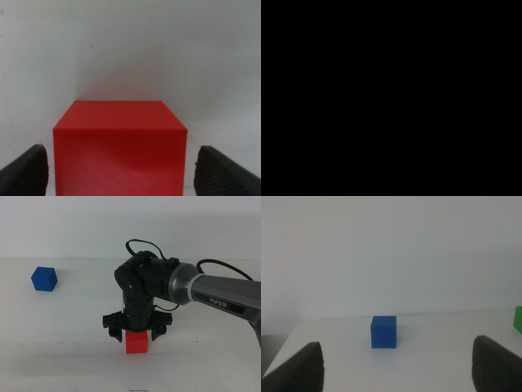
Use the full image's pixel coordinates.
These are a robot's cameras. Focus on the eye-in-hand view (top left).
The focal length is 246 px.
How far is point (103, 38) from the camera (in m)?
0.141
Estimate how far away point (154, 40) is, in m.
0.142
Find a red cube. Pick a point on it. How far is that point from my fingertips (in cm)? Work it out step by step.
Where the fingertips would meet: at (121, 163), depth ≈ 11.9 cm
Red cube: at (120, 149), depth ≈ 9.7 cm
Forward = object depth - fingertip depth = 9.7 - 11.9 = -2.2 cm
Right of the fingertips ≈ -0.2 cm
Down from the fingertips ≈ -1.1 cm
Distance = √(forward² + right² + down²) = √((-2.2)² + (-0.2)² + (-1.1)²) = 2.5 cm
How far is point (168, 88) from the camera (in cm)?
14.9
